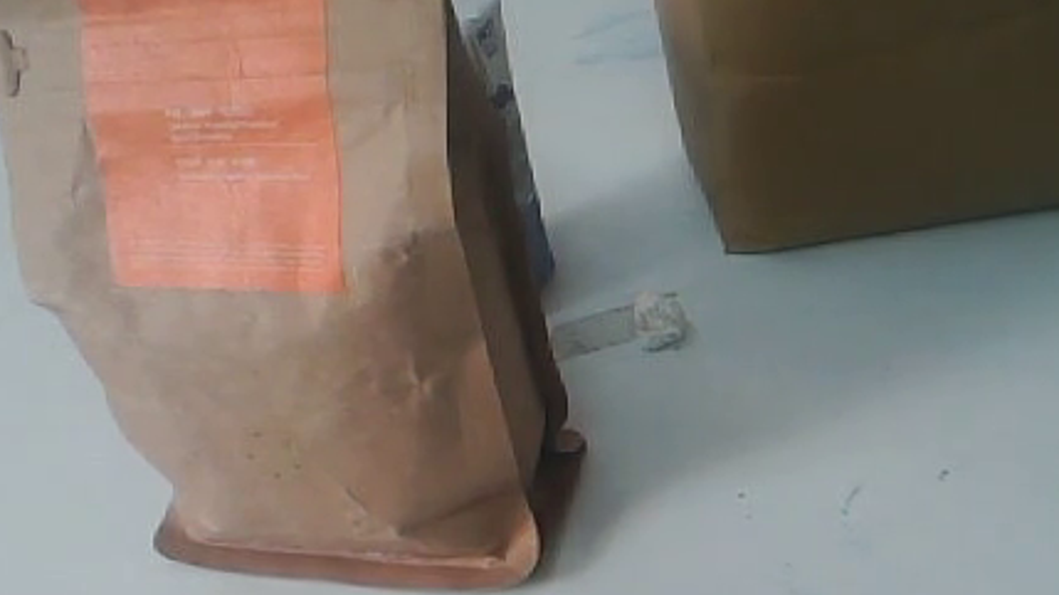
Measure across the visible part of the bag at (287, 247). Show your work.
True size ≈ 10.5 cm
Edges: (53, 310), (508, 188)
Size in pixels = √((508 - 53)² + (310 - 188)²) = 471 px
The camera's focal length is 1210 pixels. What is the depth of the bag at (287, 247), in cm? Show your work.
Depth = focal length · true size / size in pixels = 1210 · 10.5 / 471 = 27.0 cm
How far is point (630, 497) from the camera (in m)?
0.34
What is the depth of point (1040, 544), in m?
0.30
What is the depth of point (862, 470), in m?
0.34
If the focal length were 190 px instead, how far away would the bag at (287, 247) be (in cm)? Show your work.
Depth = focal length · true size / size in pixels = 190 · 10.5 / 471 = 4.2 cm
